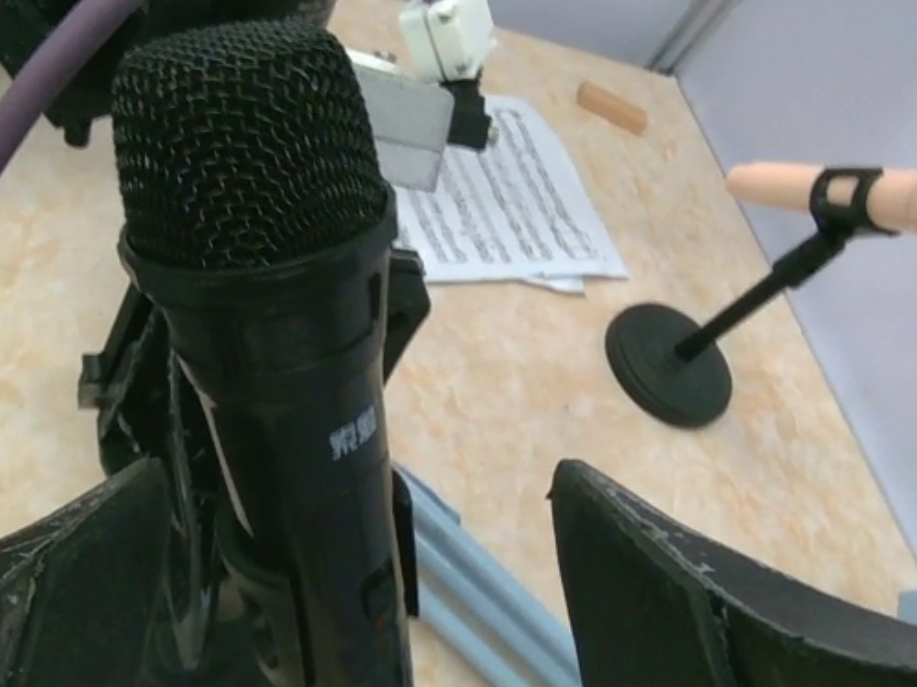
If the black microphone were pushed directly toward the centre of the photo, which way would it move in the image, right or left?
Answer:
right
With 12 o'clock as straight ahead, which is closer to the direction of the black microphone for a viewer at the camera looking where it looks: 9 o'clock or 3 o'clock?
Answer:
9 o'clock
